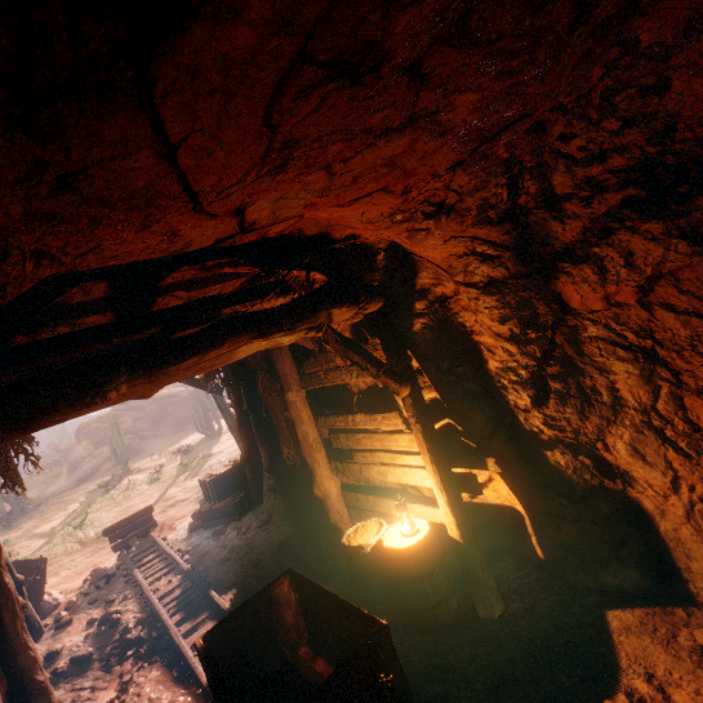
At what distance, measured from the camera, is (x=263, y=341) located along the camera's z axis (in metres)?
3.46

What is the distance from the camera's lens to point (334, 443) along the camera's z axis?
6.73 metres

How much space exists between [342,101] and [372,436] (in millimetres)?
4824

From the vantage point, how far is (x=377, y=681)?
2.90m

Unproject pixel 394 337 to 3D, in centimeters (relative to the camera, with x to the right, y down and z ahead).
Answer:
(46, -16, 462)

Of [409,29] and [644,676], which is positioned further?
[644,676]

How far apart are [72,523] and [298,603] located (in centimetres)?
1761

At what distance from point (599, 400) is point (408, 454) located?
7.91 feet

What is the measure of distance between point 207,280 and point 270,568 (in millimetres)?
5586

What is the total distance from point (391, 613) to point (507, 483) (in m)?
2.08

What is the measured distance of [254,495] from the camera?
403 inches

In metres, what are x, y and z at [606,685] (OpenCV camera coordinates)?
(2.14, 2.80, 3.74)

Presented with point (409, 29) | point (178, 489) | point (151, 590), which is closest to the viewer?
point (409, 29)

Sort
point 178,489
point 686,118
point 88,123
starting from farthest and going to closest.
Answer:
point 178,489 > point 686,118 > point 88,123

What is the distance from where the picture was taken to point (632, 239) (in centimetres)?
309

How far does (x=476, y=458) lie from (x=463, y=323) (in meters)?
1.50

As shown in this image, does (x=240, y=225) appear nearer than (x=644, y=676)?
Yes

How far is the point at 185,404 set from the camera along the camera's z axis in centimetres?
3660

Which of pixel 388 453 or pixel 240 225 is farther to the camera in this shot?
pixel 388 453

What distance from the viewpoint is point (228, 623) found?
12.5ft

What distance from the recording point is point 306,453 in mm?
6823

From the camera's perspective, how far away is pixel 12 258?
1.65 metres

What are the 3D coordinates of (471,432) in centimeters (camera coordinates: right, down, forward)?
(135, 91, 481)
